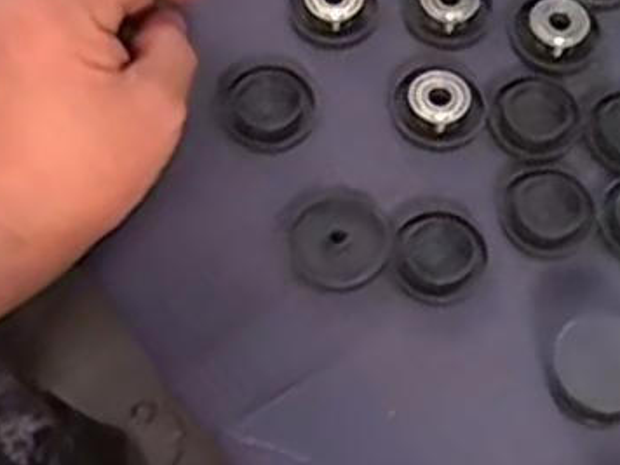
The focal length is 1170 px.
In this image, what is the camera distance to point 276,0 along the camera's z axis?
17.55 inches

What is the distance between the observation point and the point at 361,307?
38.8 centimetres

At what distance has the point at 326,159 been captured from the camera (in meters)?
0.411

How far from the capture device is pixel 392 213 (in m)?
0.401

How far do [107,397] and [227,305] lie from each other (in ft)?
1.640

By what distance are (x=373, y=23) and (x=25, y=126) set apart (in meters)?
0.138

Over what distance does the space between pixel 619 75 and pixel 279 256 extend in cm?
14.3

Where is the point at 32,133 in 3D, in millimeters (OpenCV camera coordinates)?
(-86, -30, 369)

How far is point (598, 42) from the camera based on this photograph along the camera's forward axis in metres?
0.434

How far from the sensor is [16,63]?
373 mm

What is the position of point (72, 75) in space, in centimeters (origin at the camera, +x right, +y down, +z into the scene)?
(-7.4, -4.8, 36.9)

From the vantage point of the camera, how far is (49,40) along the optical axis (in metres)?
0.370

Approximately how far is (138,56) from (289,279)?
0.089 meters

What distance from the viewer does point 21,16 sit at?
1.227 feet

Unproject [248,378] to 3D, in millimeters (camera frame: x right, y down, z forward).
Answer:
(-20, 48, 379)

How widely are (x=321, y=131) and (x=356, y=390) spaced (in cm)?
9.6

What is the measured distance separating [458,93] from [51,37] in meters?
0.143

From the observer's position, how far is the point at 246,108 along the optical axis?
42.0cm
